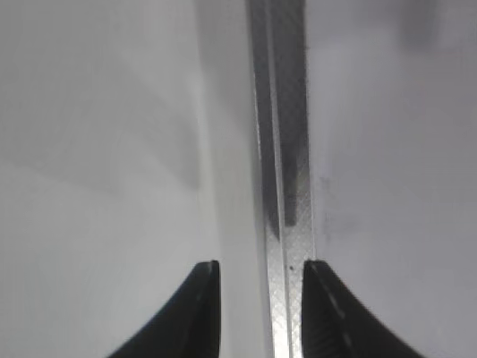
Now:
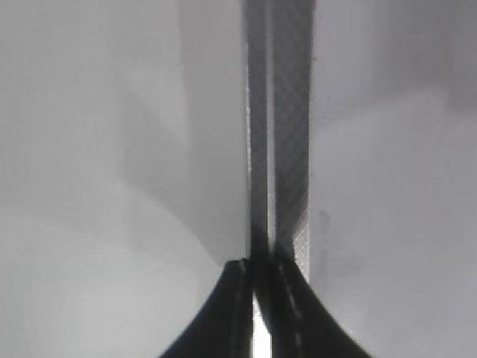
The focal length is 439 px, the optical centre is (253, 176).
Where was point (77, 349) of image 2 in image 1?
[122, 299]
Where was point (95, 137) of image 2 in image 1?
[136, 118]
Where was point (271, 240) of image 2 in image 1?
[282, 196]
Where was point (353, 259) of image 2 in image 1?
[352, 217]
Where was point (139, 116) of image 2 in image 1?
[171, 100]
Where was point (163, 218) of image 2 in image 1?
[192, 185]
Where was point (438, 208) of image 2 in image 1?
[422, 171]
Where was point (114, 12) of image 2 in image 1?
[152, 16]
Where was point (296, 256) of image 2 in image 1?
[303, 210]
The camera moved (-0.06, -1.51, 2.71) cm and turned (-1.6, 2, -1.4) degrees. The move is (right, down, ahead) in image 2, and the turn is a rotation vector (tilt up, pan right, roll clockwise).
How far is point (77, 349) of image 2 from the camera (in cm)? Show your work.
In image 1: (122, 299)
Lens distortion: small
Corrected for the turn = (122, 299) rotated by (1.6, -2, 1.4) degrees = (103, 284)
Disparity in y = 284 - 349 = -65 px
Pixels from centre = 284 - 176 = 108 px
Depth = (focal length * move down - pixels from centre * move ahead) / disparity = (439 * (-1.51) - 108 * 2.71) / (-65) = (-662.89 - 292.68) / (-65) = -955.57 / (-65) = 14.7 cm
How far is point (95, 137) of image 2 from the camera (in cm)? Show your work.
In image 1: (136, 118)
Lens distortion: small
Corrected for the turn = (136, 118) rotated by (1.6, -2, 1.4) degrees = (121, 102)
Disparity in y = 102 - 137 = -35 px
Pixels from centre = 102 - 176 = -74 px
Depth = (focal length * move down - pixels from centre * move ahead) / disparity = (439 * (-1.51) - (-74) * 2.71) / (-35) = (-662.89 - (-200.54)) / (-35) = -462.35 / (-35) = 13.2 cm
